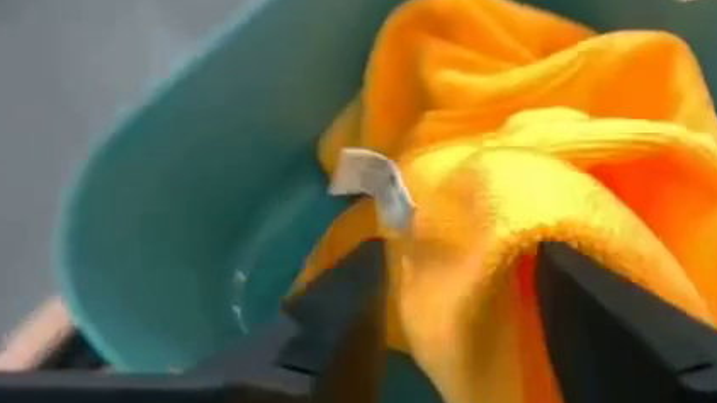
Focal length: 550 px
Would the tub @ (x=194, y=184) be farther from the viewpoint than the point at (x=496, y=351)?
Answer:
yes
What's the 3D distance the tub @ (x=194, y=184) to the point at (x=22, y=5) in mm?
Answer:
approximately 1497 mm
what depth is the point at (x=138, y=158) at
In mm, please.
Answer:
approximately 189 mm
